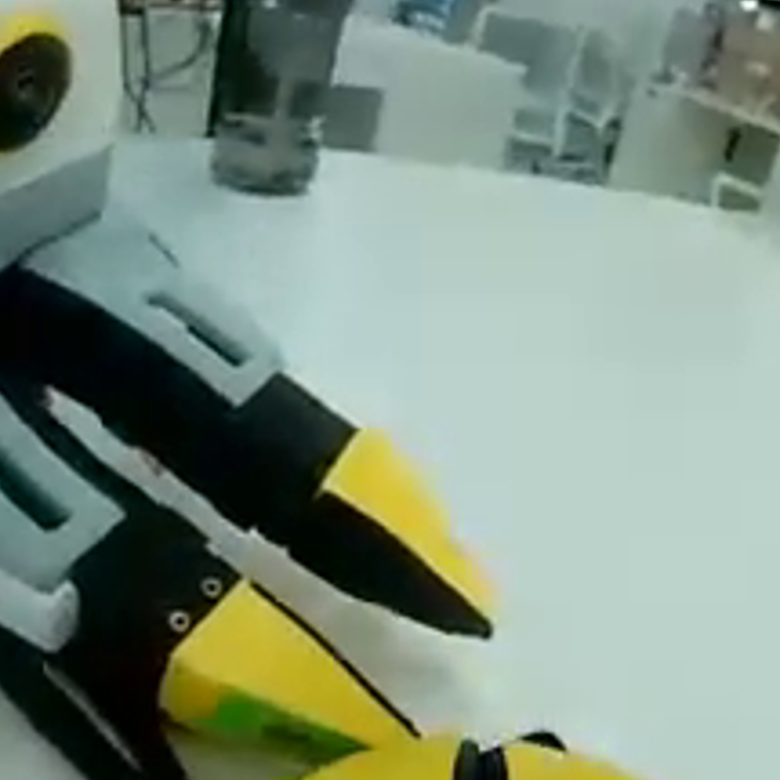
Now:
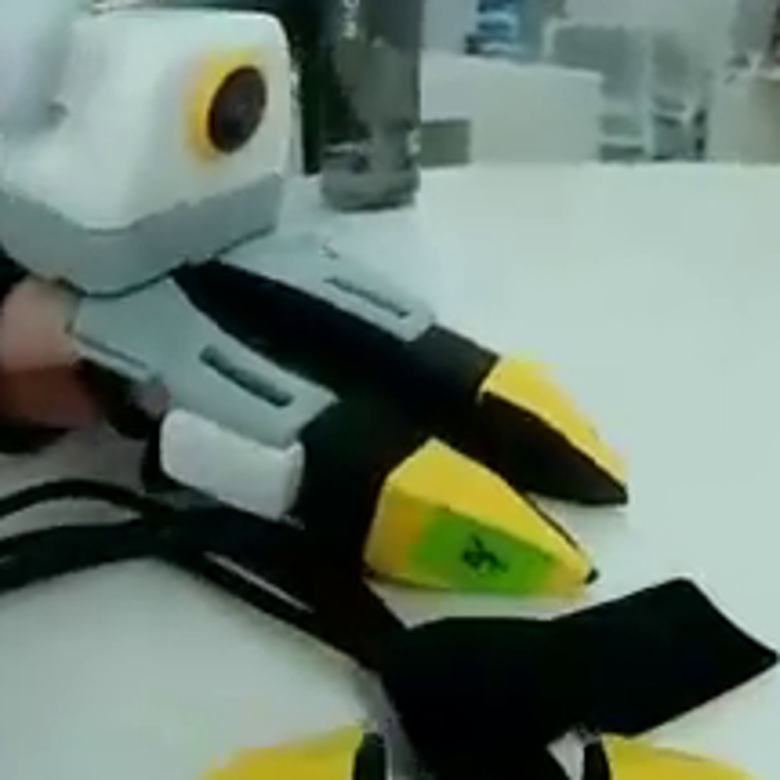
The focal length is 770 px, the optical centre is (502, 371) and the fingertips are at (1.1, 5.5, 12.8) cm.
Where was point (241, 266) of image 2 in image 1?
[49, 275]
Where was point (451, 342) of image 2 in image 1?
[293, 405]
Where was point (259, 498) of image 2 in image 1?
[28, 629]
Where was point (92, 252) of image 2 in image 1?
out of view
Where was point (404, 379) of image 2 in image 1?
[228, 456]
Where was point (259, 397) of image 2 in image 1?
[26, 512]
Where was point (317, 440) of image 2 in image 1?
[94, 578]
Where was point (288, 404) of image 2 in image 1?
[61, 526]
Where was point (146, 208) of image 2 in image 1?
out of view
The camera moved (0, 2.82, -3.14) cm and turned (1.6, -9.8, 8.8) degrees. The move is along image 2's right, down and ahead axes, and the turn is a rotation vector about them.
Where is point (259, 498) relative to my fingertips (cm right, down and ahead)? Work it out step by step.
In image 1: (28, 629)
Lens distortion: too large to triangulate
Depth by eye ≈ 15.9 cm
Right of the camera ≈ -5.3 cm
Down from the camera ≈ 2.7 cm
From the fingertips = (right, down, depth) − fingertips = (-5.3, 2.7, 15.9) − (1.1, 5.5, 12.8) = (-6.4, -2.8, 3.1) cm
Between the fingers? no
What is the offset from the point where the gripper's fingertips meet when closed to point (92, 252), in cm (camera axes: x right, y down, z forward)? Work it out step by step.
In image 1: out of view, so can't triangulate
Depth by eye ≈ 15.9 cm
Right of the camera ≈ -9.5 cm
Down from the camera ≈ -2.8 cm
From the fingertips = (right, down, depth) − fingertips = (-9.5, -2.8, 15.9) − (1.1, 5.5, 12.8) = (-10.6, -8.3, 3.1) cm
Between the fingers? no
